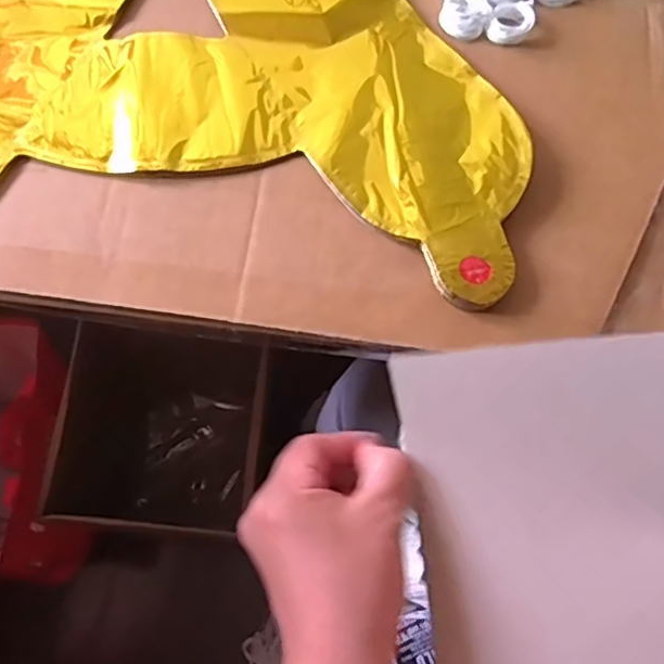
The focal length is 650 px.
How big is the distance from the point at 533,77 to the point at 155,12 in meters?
0.23

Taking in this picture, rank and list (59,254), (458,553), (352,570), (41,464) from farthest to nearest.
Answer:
1. (41,464)
2. (59,254)
3. (458,553)
4. (352,570)

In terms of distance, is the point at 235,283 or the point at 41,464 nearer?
the point at 235,283

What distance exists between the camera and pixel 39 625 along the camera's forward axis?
1.29 metres

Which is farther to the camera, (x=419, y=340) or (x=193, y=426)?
(x=193, y=426)

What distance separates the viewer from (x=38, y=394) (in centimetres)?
75.8

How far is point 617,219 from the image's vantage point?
0.36 metres

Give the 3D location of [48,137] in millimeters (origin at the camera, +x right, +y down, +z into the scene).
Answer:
(-163, -112, 362)

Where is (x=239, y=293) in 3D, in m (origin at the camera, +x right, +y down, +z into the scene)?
(-0.049, -0.021, 0.339)

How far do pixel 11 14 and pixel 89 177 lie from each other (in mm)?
127

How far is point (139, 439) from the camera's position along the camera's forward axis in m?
1.05

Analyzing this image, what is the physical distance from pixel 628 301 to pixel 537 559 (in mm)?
144

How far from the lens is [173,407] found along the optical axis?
1076mm

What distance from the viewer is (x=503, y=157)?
14.00 inches

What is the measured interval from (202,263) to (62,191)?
95 millimetres

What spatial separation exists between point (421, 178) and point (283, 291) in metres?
0.10

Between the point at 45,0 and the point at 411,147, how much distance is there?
249mm

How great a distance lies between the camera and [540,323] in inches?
13.29

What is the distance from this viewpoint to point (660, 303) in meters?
0.35

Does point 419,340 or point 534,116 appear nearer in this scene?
point 419,340

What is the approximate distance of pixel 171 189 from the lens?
0.35 metres

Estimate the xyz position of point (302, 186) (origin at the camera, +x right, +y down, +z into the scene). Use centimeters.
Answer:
(-1.7, -8.2, 36.0)

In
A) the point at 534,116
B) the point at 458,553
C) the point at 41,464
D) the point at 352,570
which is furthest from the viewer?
the point at 41,464
